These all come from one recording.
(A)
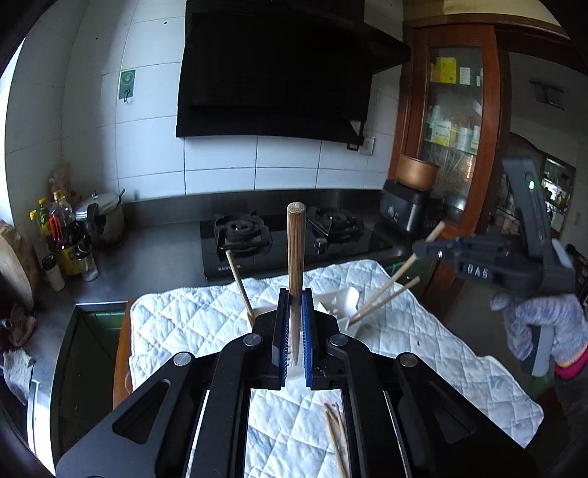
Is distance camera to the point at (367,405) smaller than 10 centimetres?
yes
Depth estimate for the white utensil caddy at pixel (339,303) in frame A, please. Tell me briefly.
Around 39.6 centimetres.
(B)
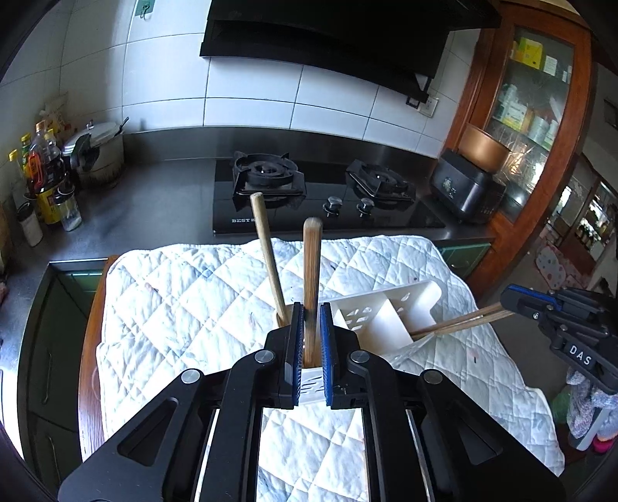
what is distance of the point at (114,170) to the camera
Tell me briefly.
I'd say 52.6 centimetres.
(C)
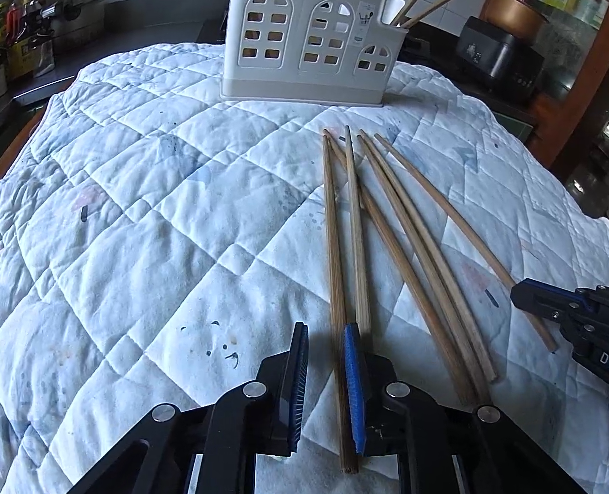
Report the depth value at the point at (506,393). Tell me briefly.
About 12.2 centimetres from the camera.
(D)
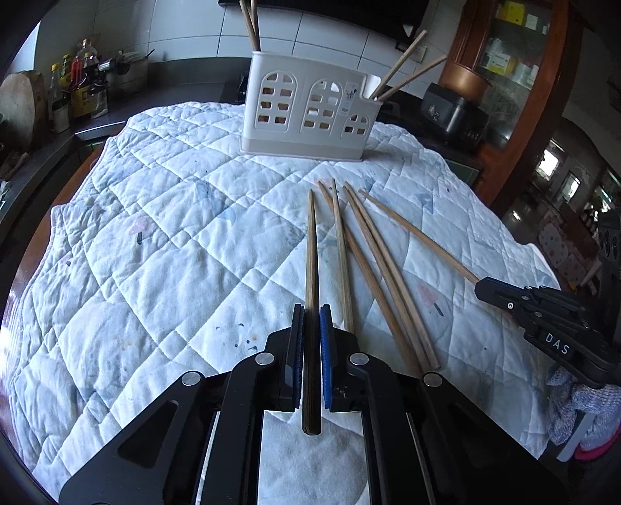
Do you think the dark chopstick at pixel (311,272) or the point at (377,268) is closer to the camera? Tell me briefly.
The dark chopstick at pixel (311,272) is closest.
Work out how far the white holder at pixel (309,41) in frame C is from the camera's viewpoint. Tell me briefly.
Maybe 24.1 centimetres.
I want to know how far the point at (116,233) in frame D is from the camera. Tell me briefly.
Looks like 16.4 centimetres.
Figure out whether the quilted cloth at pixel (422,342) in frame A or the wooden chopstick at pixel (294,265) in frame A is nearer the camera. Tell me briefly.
the wooden chopstick
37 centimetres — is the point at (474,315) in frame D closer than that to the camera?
yes
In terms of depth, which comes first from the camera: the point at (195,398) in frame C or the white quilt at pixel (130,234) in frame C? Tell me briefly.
The point at (195,398) in frame C is closer.
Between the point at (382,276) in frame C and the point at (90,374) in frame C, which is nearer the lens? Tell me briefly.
The point at (90,374) in frame C is in front.
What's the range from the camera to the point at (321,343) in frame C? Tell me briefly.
It's roughly 13.2 centimetres from the lens.
